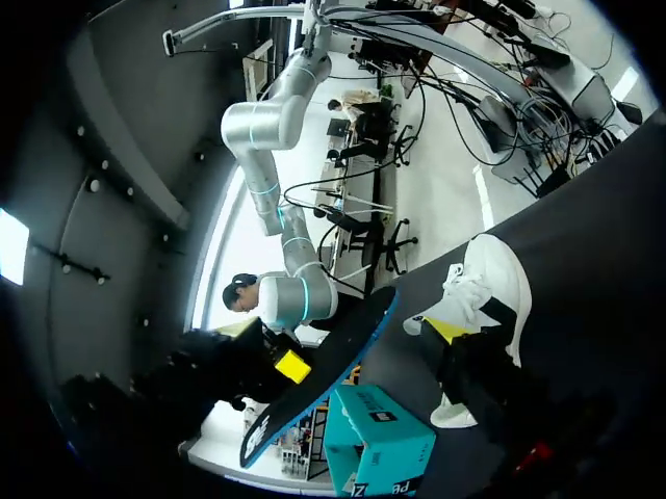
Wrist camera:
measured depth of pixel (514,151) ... 63.6 centimetres.
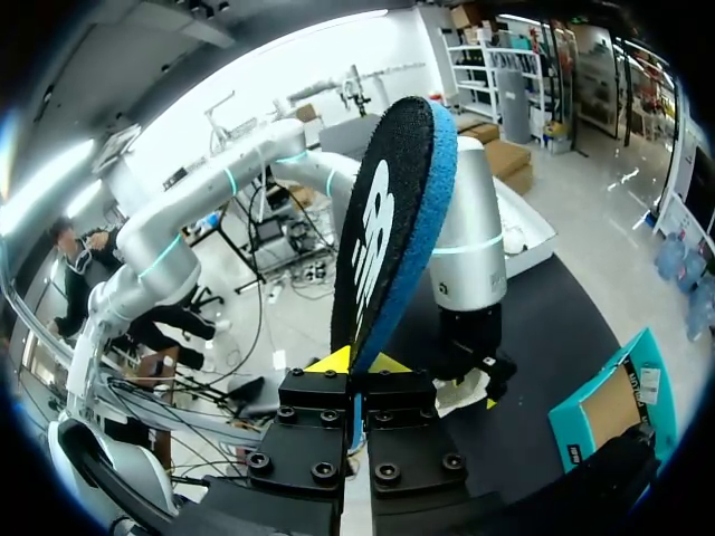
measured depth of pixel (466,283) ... 23.2 centimetres.
